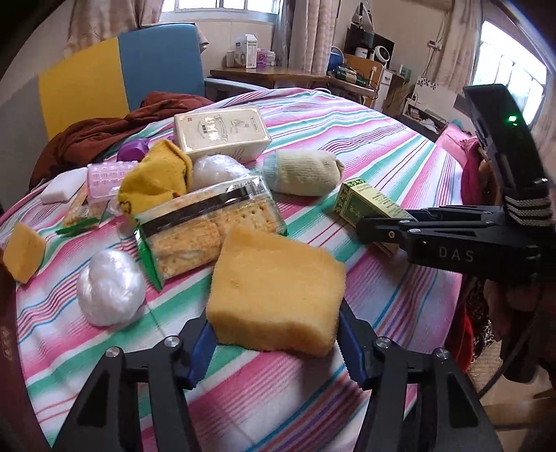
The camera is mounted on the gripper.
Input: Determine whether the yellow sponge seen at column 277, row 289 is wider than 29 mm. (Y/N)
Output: Y
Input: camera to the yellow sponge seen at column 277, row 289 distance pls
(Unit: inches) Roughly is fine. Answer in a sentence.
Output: The distance between the lens and the yellow sponge seen at column 277, row 289 is 4 in.
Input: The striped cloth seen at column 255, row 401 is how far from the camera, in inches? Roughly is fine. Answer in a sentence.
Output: From where the picture was taken, the striped cloth seen at column 255, row 401 is about 4 in away.
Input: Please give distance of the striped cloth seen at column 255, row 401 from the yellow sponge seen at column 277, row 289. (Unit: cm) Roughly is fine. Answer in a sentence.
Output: Going straight from the striped cloth seen at column 255, row 401 to the yellow sponge seen at column 277, row 289 covers 6 cm.
